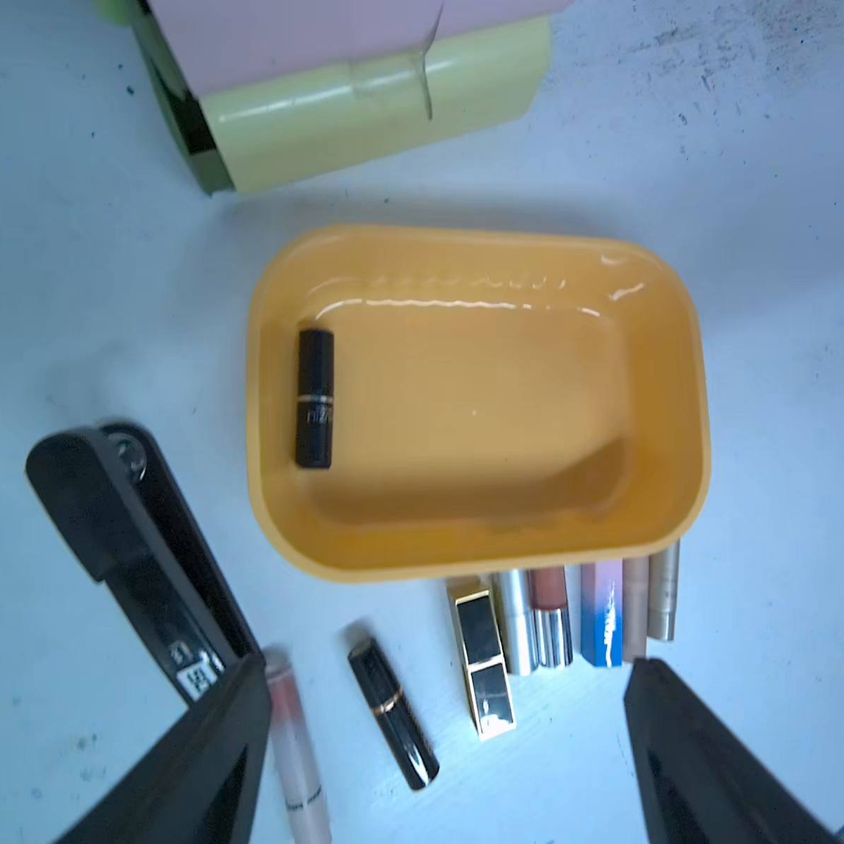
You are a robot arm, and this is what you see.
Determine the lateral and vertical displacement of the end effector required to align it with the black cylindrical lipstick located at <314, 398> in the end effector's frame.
84 millimeters left and 24 millimeters down.
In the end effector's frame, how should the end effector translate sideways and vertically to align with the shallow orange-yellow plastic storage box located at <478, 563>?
7 millimeters right and 81 millimeters down.
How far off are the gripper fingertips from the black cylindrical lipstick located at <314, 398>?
200 millimeters.
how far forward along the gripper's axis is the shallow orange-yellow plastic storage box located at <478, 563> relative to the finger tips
118 millimeters.
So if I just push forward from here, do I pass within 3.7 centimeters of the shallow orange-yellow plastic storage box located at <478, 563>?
No.
